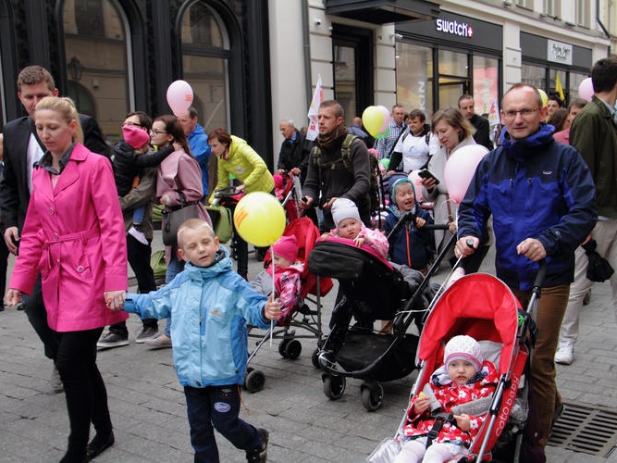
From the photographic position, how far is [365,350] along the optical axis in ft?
15.9

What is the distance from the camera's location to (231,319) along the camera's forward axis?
138 inches

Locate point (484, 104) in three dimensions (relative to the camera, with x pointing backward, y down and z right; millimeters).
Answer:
(-24389, -4410, 6094)

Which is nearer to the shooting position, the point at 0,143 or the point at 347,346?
the point at 347,346

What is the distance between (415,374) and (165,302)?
8.22ft

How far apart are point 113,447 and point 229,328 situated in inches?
51.3

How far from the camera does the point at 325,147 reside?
6.22 metres

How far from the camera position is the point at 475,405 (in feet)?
10.8

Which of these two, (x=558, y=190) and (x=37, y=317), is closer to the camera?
(x=558, y=190)

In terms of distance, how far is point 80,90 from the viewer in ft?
40.0

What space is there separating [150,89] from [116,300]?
977 cm

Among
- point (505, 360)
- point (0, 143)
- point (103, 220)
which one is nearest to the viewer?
point (505, 360)

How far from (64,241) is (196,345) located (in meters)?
1.02

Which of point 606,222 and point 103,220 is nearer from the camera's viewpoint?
point 103,220

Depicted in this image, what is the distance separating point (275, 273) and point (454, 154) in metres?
1.60

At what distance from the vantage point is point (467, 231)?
385cm

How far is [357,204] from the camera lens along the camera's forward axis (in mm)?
6141

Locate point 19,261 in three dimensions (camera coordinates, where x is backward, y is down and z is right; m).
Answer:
(-3.98, 0.17, -1.61)

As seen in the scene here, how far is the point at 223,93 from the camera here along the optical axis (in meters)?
14.9

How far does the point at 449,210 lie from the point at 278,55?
989 centimetres

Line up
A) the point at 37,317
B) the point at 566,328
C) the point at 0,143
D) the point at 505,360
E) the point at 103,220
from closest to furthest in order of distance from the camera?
the point at 505,360, the point at 103,220, the point at 37,317, the point at 566,328, the point at 0,143

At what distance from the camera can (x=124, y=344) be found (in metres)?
6.32

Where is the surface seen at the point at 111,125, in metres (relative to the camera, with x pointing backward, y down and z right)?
(-12.64, -1.88, -3.50)
